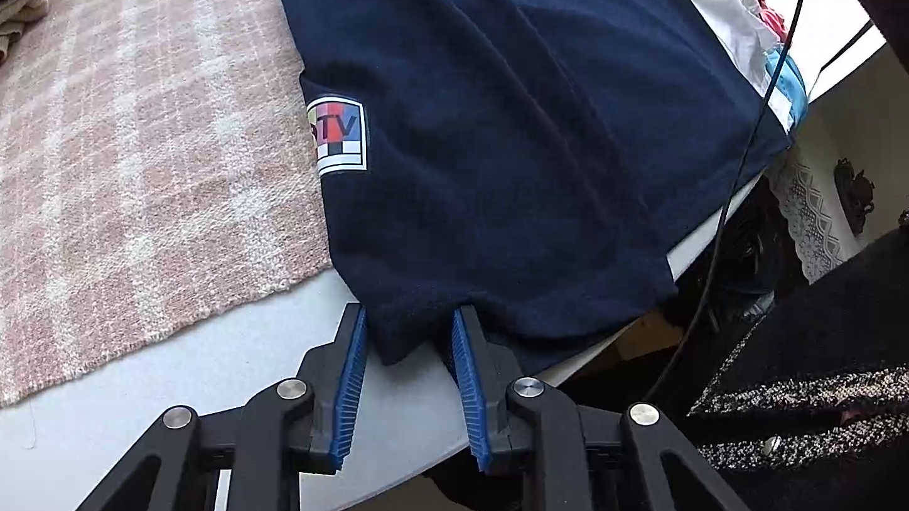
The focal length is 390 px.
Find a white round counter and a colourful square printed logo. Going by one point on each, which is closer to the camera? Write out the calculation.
White round counter: at (113, 410), depth ≈ 9.4 cm
Colourful square printed logo: at (339, 133), depth ≈ 13.6 cm
Compare the depths: 9.4 < 13.6
Closer to the camera: white round counter
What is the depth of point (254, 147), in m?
0.142
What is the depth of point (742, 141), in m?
0.182
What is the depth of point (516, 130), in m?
0.153
